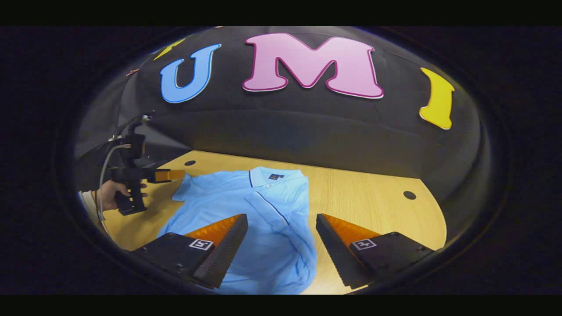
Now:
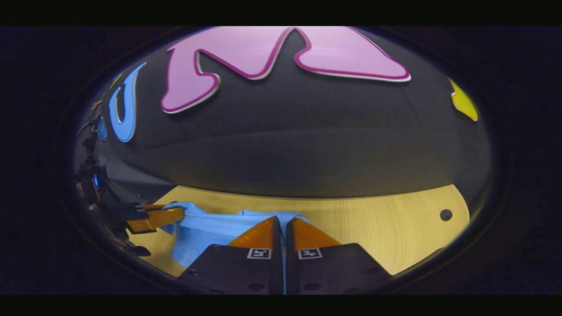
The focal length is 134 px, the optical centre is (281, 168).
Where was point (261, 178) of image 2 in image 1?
[282, 144]
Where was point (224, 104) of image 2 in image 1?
[283, 95]
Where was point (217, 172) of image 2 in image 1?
[251, 135]
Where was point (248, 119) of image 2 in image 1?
[293, 106]
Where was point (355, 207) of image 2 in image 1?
[339, 178]
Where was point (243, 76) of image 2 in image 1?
[300, 84]
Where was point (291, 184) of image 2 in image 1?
[300, 152]
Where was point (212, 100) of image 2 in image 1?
[278, 91]
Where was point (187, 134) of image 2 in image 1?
[245, 104]
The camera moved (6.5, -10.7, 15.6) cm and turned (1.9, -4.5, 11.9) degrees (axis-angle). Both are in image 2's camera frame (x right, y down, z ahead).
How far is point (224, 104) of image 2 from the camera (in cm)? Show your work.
Match in image 1: (283, 95)
Lens distortion: too large to triangulate
Depth ≈ 15.0 cm
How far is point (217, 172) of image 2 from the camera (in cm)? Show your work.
Match in image 1: (251, 135)
Lens distortion: too large to triangulate
Depth ≈ 30.9 cm
